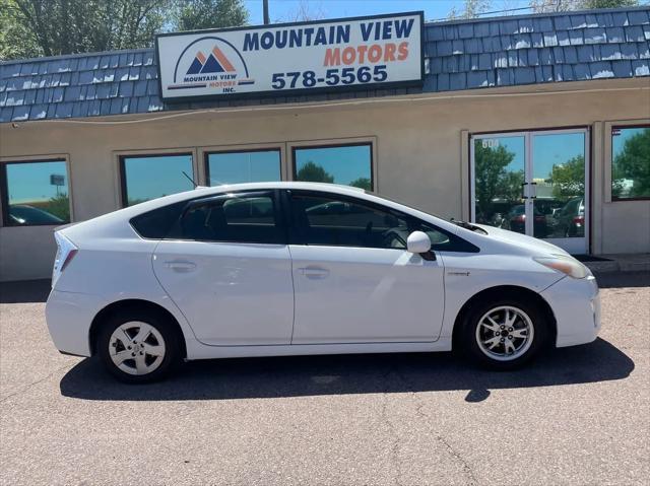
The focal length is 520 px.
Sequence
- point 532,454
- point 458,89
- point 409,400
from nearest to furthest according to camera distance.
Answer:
1. point 532,454
2. point 409,400
3. point 458,89

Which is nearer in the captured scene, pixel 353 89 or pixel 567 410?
pixel 567 410

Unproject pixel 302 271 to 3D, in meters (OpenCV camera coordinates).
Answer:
(-0.18, 0.22, 4.11)

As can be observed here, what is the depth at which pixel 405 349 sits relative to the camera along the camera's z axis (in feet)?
13.7

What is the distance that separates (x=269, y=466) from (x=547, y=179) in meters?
7.57

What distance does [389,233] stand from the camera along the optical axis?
425 cm

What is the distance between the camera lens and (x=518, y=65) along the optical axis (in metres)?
7.61

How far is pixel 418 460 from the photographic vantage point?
9.86ft

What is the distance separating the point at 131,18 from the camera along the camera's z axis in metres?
24.6

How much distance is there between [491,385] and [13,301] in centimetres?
707

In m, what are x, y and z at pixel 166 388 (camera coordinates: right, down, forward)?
(-1.28, 1.17, 4.21)

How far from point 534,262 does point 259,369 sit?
2457 millimetres

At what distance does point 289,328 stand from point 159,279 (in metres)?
1.09

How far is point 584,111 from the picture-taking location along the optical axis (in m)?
8.70

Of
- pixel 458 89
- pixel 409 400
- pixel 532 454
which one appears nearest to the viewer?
pixel 532 454

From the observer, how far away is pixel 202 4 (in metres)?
25.1

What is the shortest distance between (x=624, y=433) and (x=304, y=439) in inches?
77.3

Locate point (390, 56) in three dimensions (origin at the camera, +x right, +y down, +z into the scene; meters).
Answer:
(0.98, -2.79, 7.82)

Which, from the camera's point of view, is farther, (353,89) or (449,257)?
(353,89)

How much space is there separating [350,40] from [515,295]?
5182 millimetres

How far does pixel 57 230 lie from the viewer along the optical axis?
4.58 meters

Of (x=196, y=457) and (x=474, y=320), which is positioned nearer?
(x=196, y=457)

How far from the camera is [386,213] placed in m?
4.30
